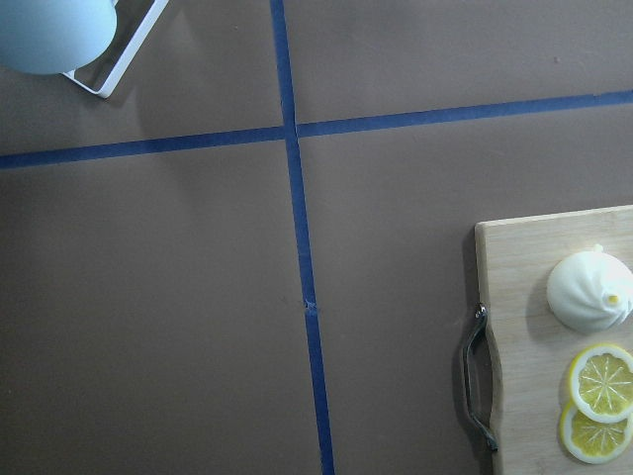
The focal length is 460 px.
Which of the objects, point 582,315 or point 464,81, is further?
point 464,81

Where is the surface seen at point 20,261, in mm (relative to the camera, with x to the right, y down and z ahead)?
(-225, 16, 347)

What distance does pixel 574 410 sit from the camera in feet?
1.139

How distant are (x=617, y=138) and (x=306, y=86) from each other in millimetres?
244

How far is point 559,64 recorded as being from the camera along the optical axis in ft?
1.147

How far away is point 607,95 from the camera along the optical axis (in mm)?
352

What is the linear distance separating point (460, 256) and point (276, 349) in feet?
0.526

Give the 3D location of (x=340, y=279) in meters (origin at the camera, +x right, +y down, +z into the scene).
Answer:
(0.018, 0.030, 0.356)

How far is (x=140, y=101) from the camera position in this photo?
34.2 centimetres

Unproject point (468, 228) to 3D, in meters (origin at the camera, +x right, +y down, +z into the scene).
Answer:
(0.117, -0.009, 0.356)

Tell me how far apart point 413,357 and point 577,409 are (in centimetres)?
12.7

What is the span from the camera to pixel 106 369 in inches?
13.98

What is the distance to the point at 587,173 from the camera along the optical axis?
0.356 metres

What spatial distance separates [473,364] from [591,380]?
86mm

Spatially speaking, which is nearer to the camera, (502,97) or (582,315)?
(582,315)

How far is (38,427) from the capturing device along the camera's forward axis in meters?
0.356

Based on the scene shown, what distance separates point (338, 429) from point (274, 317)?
10.4cm

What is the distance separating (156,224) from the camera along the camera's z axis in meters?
0.349

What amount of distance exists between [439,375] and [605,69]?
10.57 inches

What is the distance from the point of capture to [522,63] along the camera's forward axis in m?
0.349
